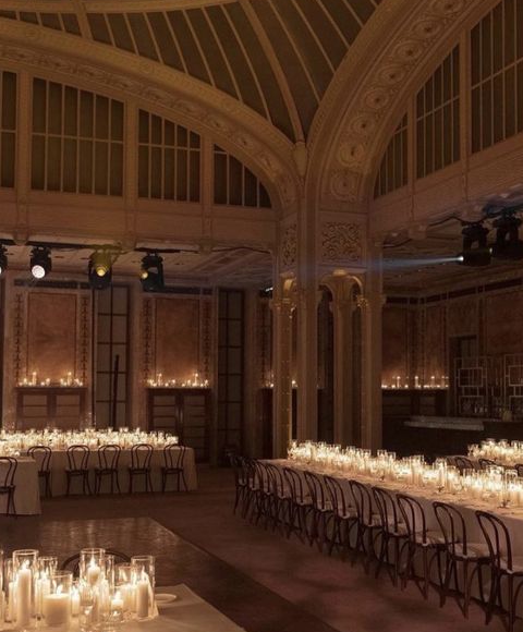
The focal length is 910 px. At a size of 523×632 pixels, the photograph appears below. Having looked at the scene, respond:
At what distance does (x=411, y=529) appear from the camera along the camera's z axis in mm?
8997

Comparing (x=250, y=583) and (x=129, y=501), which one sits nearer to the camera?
(x=250, y=583)

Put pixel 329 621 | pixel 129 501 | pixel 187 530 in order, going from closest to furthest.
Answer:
1. pixel 329 621
2. pixel 187 530
3. pixel 129 501

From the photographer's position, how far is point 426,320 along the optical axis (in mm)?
24901

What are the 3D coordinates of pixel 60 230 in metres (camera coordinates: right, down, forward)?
(-3.45, -1.47, 15.93)

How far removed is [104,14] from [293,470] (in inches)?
313

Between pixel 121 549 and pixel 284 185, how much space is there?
8093 millimetres

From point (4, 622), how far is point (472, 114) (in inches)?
410

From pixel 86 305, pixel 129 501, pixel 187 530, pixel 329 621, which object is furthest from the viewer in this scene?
pixel 86 305

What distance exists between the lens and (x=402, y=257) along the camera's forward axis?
20.3m

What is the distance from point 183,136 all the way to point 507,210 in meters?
6.25

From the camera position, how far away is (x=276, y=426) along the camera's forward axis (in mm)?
16774

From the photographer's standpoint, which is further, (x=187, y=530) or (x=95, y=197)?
(x=95, y=197)

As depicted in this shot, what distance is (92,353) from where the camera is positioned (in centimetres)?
2278

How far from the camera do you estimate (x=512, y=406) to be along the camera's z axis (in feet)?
68.6

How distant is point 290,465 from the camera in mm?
12953

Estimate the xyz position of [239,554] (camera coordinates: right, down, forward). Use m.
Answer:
(-0.26, 2.79, 10.63)

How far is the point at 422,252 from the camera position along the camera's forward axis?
1962 centimetres

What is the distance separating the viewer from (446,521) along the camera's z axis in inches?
347

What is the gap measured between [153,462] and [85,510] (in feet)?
8.27

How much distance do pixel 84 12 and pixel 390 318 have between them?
1301cm

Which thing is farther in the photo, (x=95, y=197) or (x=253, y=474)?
(x=95, y=197)

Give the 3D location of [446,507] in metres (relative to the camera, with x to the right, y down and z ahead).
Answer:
(1.75, 1.81, 8.51)
